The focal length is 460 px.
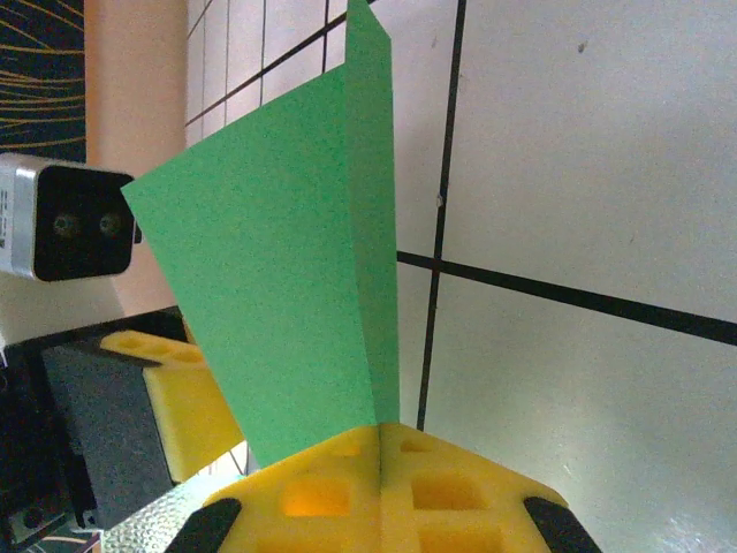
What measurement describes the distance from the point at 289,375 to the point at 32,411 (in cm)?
9.6

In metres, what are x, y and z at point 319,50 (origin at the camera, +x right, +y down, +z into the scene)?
(-0.024, -0.115, 0.225)

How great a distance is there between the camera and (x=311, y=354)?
0.366 ft

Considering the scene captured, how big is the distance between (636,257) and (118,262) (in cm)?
17.6

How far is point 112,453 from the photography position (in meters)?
0.136

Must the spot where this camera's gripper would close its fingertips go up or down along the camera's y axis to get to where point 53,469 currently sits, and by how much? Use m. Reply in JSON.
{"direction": "down", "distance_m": 0.028}

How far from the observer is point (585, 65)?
10.3 centimetres

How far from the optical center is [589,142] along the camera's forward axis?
10.3 centimetres

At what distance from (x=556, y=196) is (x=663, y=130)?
2.6 centimetres

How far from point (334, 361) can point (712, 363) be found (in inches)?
3.01

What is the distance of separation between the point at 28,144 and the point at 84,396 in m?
0.560

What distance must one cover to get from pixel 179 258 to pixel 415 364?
87mm

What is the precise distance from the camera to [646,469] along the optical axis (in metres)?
0.093

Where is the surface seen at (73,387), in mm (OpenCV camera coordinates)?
(-90, 32, 138)

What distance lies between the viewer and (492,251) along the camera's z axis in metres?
0.129

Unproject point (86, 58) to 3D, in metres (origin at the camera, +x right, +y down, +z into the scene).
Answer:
(-0.347, -0.275, 0.556)

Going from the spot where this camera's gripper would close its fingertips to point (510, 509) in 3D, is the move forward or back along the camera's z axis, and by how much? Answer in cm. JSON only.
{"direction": "back", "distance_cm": 3.4}

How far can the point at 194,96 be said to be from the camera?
512 millimetres

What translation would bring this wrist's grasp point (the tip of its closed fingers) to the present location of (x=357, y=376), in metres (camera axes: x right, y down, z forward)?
(-0.005, -0.012, 0.016)

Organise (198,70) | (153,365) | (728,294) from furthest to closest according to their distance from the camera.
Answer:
(198,70) > (153,365) > (728,294)

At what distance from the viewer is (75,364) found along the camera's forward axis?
13.6cm

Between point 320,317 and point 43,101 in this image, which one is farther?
point 43,101

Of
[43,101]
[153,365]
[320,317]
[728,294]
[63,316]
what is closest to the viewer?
[728,294]

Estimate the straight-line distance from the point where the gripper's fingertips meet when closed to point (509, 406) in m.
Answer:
0.048

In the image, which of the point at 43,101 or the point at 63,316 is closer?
the point at 63,316

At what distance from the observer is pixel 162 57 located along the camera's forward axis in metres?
0.588
